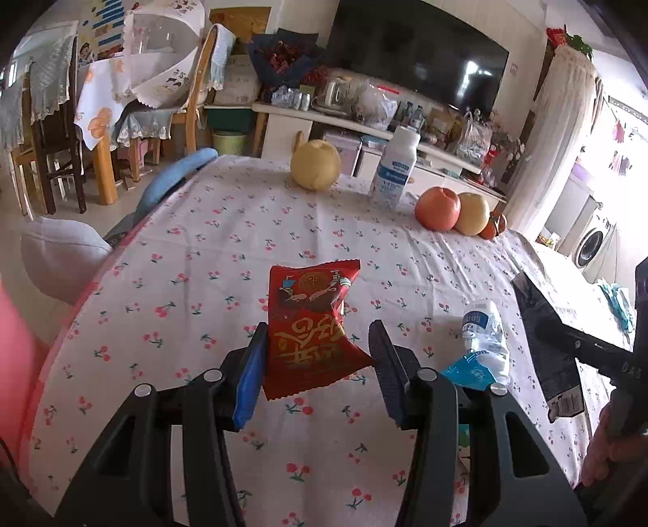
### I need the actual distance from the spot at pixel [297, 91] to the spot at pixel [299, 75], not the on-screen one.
Going straight from the spot at pixel [297, 91] to the spot at pixel [299, 75] covers 6.3 inches.

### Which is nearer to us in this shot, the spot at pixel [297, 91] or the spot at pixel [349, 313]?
Comparing the spot at pixel [297, 91] with the spot at pixel [349, 313], the nearer to the camera is the spot at pixel [349, 313].

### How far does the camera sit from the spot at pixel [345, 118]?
In this image, the depth of the spot at pixel [345, 118] is roughly 47.2 inches.

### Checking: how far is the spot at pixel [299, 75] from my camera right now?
The distance between the lens and the spot at pixel [299, 75] is 43.1 inches.

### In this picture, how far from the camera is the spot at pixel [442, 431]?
The picture puts the spot at pixel [442, 431] at a depth of 1.9 inches.

